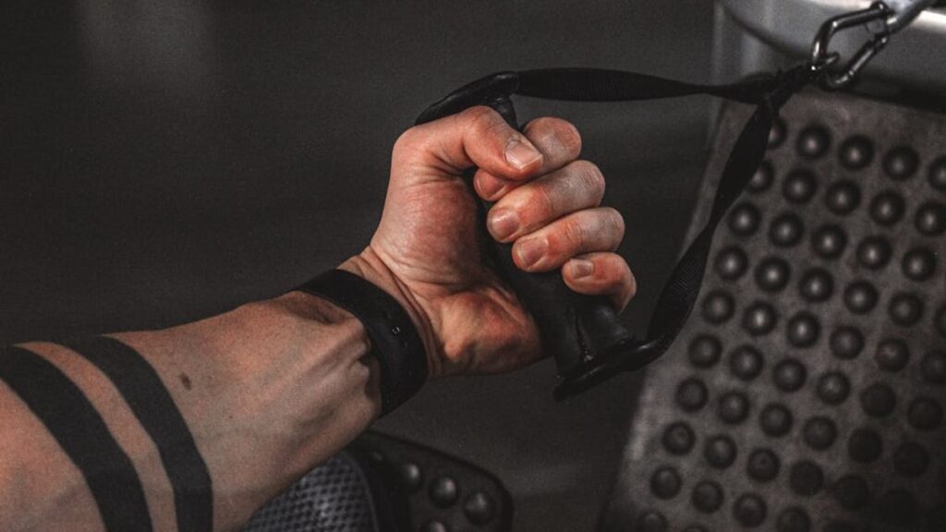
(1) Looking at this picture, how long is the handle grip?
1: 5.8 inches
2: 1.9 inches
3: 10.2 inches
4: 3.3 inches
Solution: 1
